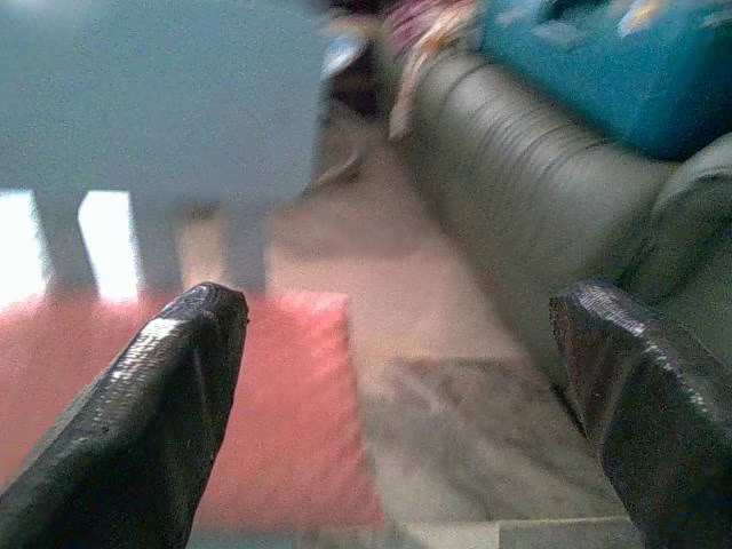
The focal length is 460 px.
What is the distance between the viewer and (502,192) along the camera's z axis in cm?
81.1

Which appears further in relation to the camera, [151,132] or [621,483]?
[151,132]

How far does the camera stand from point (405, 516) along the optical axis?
0.705 meters

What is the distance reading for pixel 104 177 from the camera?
446mm

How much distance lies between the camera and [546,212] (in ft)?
2.291

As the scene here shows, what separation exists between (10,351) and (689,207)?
69.6 cm

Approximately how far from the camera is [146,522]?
62 mm

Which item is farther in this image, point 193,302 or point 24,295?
point 24,295

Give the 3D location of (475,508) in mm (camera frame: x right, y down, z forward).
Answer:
(172, 373, 723)

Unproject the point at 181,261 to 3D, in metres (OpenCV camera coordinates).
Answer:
(-0.201, -0.011, 0.501)

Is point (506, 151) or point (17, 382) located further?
point (506, 151)

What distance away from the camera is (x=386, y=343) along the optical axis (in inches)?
37.01

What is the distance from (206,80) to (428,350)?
0.672m

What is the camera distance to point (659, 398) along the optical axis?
0.067 meters

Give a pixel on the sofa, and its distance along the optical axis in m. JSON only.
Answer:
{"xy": [515, 216], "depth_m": 0.778}

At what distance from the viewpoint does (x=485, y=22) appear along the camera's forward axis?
3.159 feet

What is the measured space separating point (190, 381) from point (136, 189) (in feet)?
1.454

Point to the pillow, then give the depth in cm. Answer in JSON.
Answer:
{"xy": [287, 399], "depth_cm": 40.2}

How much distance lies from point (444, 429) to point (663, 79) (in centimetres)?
61.8
